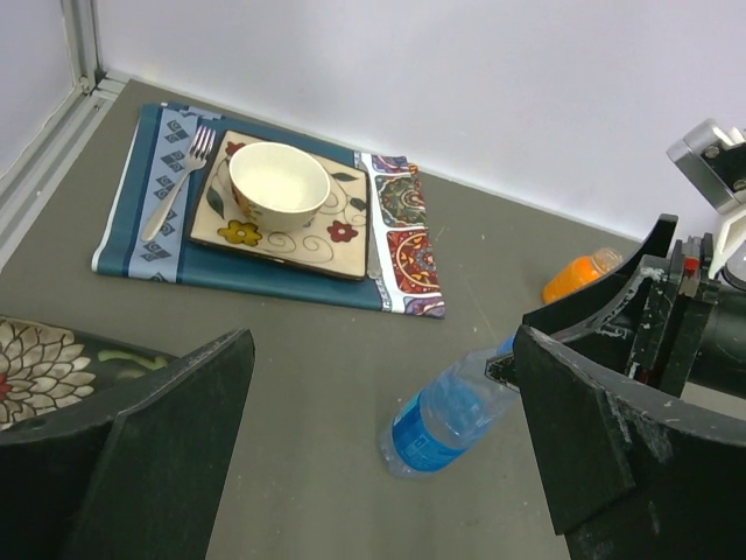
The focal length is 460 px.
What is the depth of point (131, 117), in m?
0.602
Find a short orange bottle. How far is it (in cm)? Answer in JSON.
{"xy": [586, 268], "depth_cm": 61.9}
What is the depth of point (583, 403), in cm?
9.7
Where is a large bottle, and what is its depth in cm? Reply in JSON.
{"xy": [455, 411], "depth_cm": 34.5}
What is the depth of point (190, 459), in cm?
10.3
